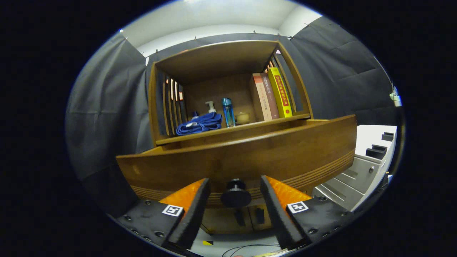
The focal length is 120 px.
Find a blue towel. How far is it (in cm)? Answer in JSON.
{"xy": [207, 122], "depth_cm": 48.8}
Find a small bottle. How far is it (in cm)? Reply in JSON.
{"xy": [227, 107], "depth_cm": 68.3}
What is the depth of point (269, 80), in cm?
54.0
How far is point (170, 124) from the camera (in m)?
0.53
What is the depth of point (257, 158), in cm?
16.6
